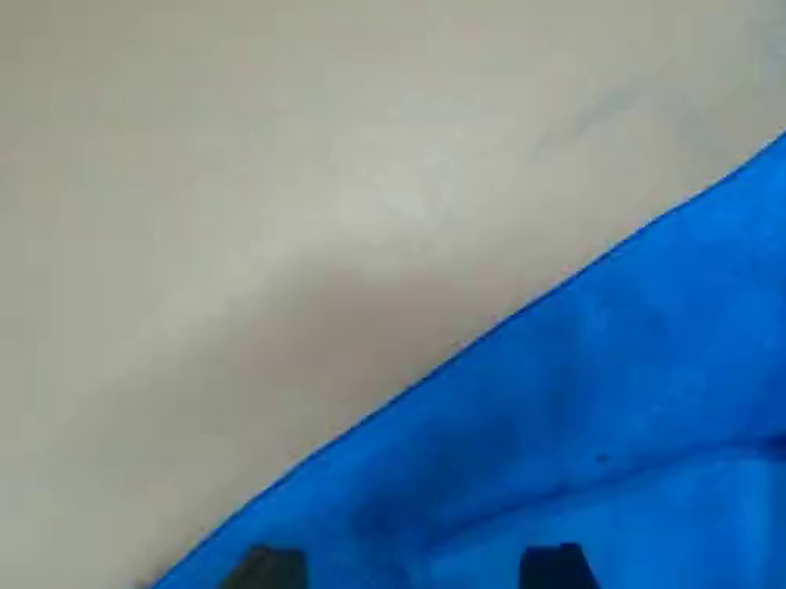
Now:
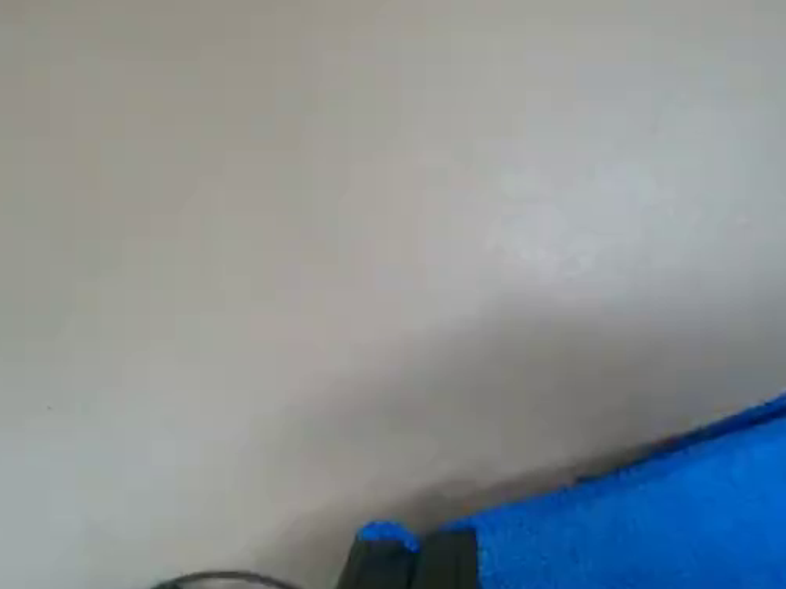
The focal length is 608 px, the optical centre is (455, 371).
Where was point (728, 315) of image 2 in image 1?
[265, 350]
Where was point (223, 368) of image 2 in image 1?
out of view
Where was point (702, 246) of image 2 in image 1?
[216, 275]
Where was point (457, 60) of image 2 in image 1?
out of view
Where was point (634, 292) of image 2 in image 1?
[150, 339]
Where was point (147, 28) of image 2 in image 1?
out of view
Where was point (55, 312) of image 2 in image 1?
out of view
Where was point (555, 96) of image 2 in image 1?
out of view
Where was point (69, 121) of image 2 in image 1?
out of view
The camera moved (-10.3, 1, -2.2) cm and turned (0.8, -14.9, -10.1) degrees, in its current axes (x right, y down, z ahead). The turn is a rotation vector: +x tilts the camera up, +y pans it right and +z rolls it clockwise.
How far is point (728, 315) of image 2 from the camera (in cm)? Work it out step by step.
In image 1: (265, 350)
Lens distortion: small
Corrected for the turn = (265, 350) rotated by (-0.8, 14.9, 10.1) degrees = (434, 341)
Disparity in x = 434 - 728 = -294 px
Pixels from centre = 434 - 455 = -21 px
Depth = (focal length × move right - pixels from centre × move ahead) / disparity = (608 × (-10.3) - (-21) × (-2.2)) / (-294) = (-6262.4 - 46.2) / (-294) = -6308.6 / (-294) = 21.5 cm
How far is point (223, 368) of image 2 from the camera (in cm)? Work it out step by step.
In image 1: out of view, so can't triangulate
Depth by eye ≈ 25.2 cm
